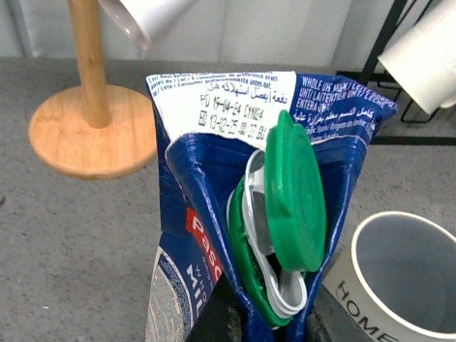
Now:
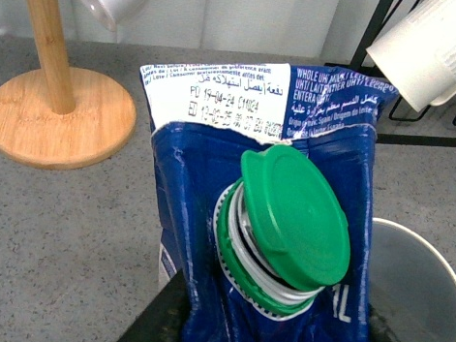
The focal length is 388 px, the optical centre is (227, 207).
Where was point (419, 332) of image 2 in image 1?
on the gripper
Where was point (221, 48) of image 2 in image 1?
[238, 61]
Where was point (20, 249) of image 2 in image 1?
[72, 252]
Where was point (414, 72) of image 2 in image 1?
[424, 77]
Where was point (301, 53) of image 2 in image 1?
[313, 63]
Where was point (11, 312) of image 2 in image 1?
[69, 309]
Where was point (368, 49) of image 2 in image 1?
[379, 57]
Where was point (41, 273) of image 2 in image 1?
[92, 274]
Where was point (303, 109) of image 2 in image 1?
moved
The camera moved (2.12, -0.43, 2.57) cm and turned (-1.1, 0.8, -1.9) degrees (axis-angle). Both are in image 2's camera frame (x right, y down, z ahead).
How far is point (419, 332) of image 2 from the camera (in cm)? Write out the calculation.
In image 1: it moves with the camera, so can't triangulate
Depth ≈ 7.2 cm
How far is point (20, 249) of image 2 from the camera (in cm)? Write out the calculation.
In image 1: (72, 252)
Lens distortion: small
Without the rotation = (72, 252) rotated by (1.1, -0.8, 1.9) degrees = (65, 239)
Parallax in x = 65 - 20 = 45 px
Pixels from centre = 65 - 227 = -162 px
Depth = (focal length · move right - pixels from centre · move ahead) / parallax = (388 · 2.12 - (-162) · 2.57) / 45 = (822.56 - (-416.34)) / 45 = 1238.9 / 45 = 27.5 cm
